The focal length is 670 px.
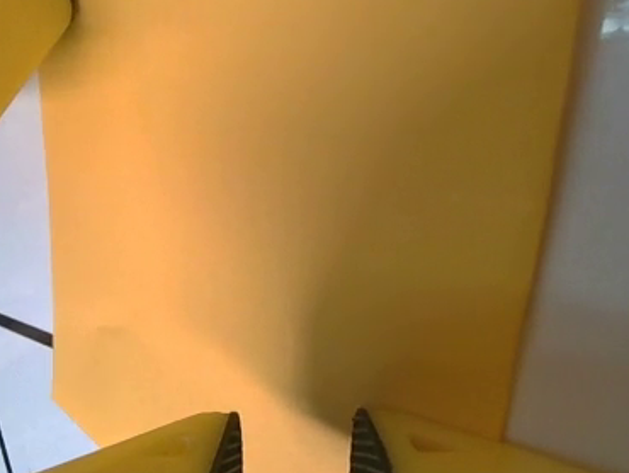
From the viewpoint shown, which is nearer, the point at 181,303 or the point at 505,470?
the point at 505,470

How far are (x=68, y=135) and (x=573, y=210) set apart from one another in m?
0.089

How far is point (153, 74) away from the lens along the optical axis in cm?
9.9

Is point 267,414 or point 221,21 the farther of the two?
point 267,414

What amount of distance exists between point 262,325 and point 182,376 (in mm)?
27

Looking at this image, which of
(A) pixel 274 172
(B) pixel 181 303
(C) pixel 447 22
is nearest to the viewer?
(C) pixel 447 22

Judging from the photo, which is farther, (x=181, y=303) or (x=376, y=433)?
(x=181, y=303)

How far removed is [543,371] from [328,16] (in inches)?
1.83

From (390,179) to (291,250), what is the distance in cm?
2.0

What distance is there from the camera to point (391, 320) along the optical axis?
0.086 meters

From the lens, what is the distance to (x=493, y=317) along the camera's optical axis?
0.076m

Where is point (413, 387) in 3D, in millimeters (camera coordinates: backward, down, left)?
(-87, 19, -13)

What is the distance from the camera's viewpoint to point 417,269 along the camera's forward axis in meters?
0.081

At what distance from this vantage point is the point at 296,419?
0.340 ft

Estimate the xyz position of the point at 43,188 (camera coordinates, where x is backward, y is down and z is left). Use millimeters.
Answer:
(-132, -10, 54)

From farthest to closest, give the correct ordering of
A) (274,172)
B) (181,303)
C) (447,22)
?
(181,303), (274,172), (447,22)

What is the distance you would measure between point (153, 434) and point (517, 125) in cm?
5.6

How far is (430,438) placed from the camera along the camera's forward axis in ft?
0.266

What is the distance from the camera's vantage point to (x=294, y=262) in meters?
0.093

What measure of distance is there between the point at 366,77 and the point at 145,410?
87 mm

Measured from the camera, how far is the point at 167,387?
0.410 ft

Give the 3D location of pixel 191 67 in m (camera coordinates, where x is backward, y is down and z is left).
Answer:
(-0.094, -0.024, 0.018)

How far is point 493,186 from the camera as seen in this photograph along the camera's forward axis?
0.071 m
